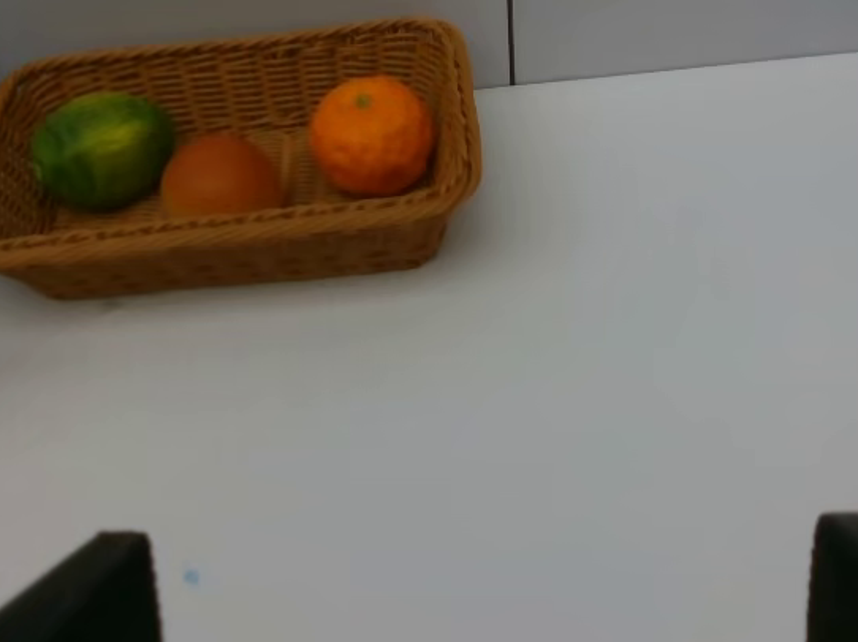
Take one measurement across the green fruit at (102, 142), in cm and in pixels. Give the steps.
Actual span ≈ 7.2 cm
Opposite edges: (102, 92), (102, 211)
Span in the image = 211 − 92 = 119 px
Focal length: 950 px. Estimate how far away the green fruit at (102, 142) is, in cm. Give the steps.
Distance from the camera = focal length × actual span / span in the image = 950 × 7.2 / 119 = 57.5 cm
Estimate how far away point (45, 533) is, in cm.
46.0
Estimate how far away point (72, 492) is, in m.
0.477
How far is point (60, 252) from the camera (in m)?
0.502
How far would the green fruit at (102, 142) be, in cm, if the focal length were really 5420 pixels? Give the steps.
Distance from the camera = focal length × actual span / span in the image = 5420 × 7.2 / 119 = 327.9 cm
